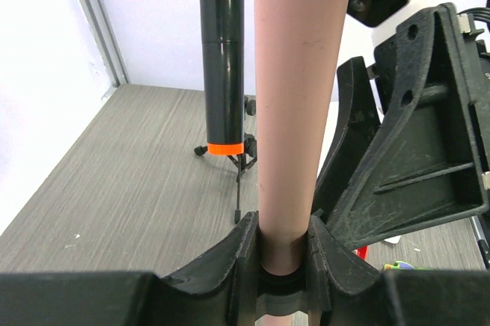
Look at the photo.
In the camera's view, shifting the gripper which way, left or right, would narrow the sideways gap to the black orange-tipped microphone at (x=222, y=75)?

Left

Would the black orange-tipped microphone at (x=222, y=75) need a longer hook than the thin black tripod support at (x=242, y=167) to pull it in to the camera?

No

With y measured upward from the image's bottom edge, is the y of the black orange-tipped microphone at (x=222, y=75) greater than the y of the thin black tripod support at (x=242, y=167)?

Yes

